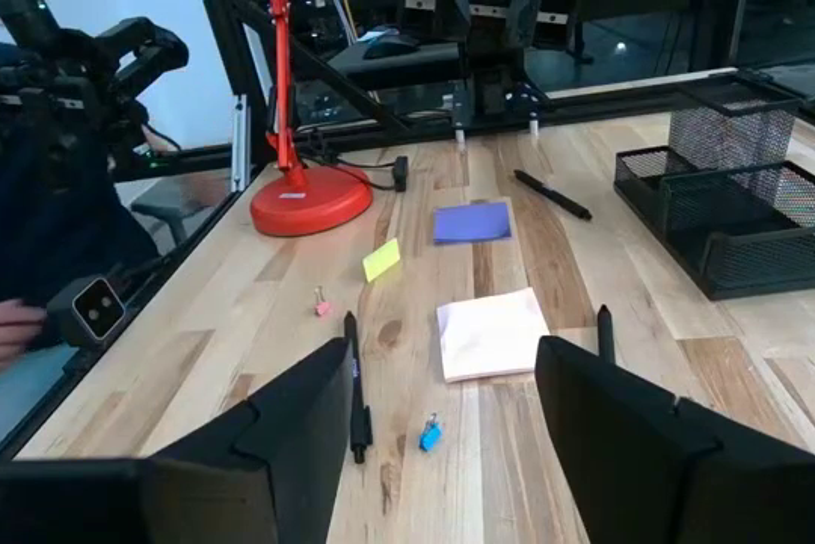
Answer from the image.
<question>With 0.4 meters more along my pointing direction, would I still be short of the blue clip at (x=432, y=429)? Yes or no?</question>
<answer>No.</answer>
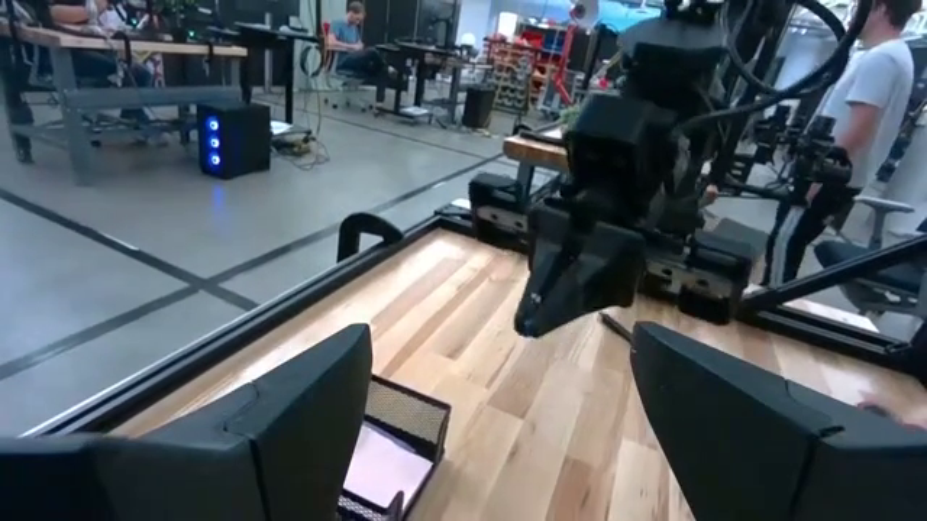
<question>With 0.1 meters more along my pointing direction, would I still be short of the organizer at (x=407, y=414)? Yes or no?</question>
<answer>Yes.</answer>
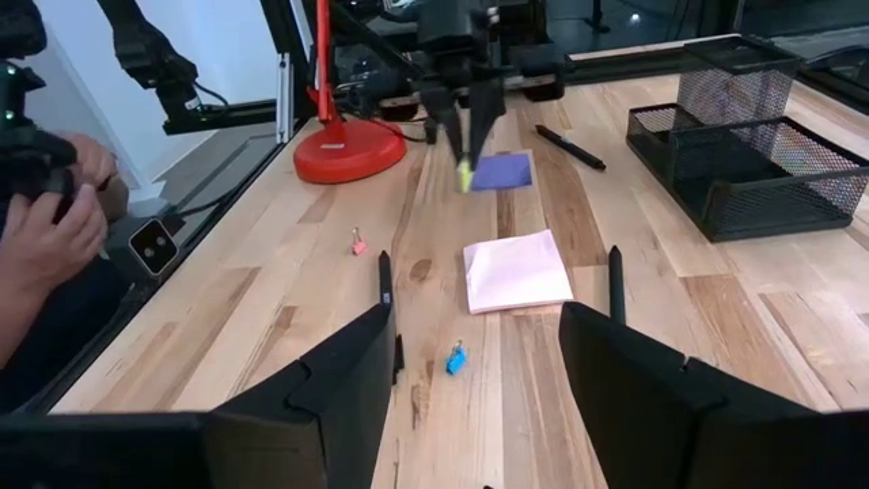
<question>With 0.2 meters more along my pointing direction, would I still be short of the blue clip at (x=456, y=359)? Yes or no?</question>
<answer>No.</answer>
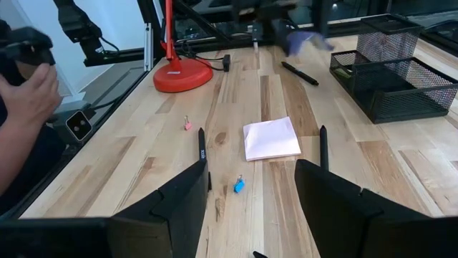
<question>With 0.16 meters more along my pointing direction, would I still be short of the pink clip at (x=188, y=125)? Yes or no?</question>
<answer>Yes.</answer>
